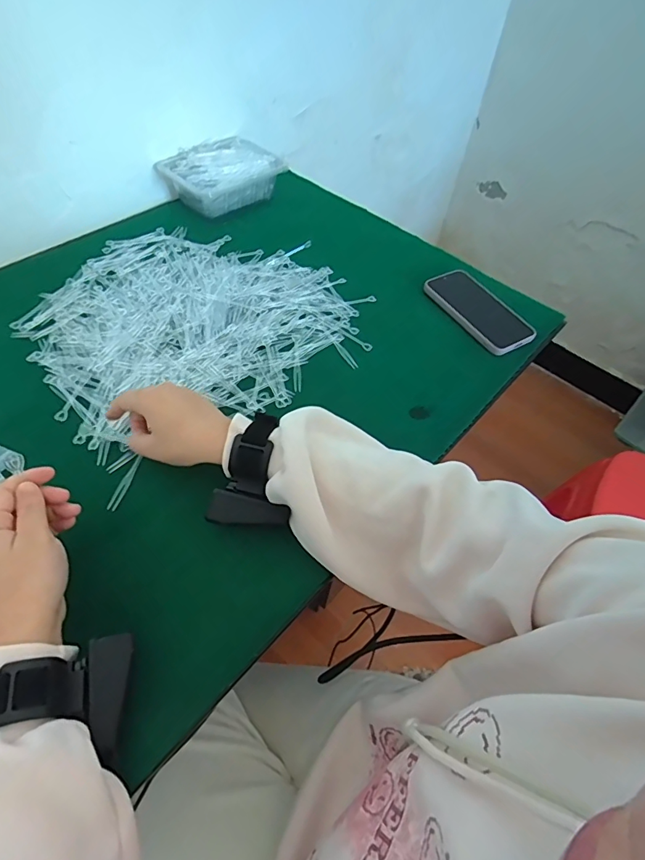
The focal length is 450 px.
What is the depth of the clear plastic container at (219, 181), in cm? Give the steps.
Edges: (176, 194), (279, 157)
True size across the view ≈ 17.9 cm
Apparent size = sqrt((279 - 176)^2 + (194 - 157)^2) = 109 px
Depth = focal length * true size / apparent size = 450 * 17.9 / 109 = 73.9 cm
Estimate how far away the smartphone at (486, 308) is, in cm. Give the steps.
Edges: (433, 277), (519, 348)
True size across the view ≈ 15.3 cm
Apparent size = sqrt((519 - 433)^2 + (348 - 277)^2) = 112 px
Depth = focal length * true size / apparent size = 450 * 15.3 / 112 = 61.5 cm
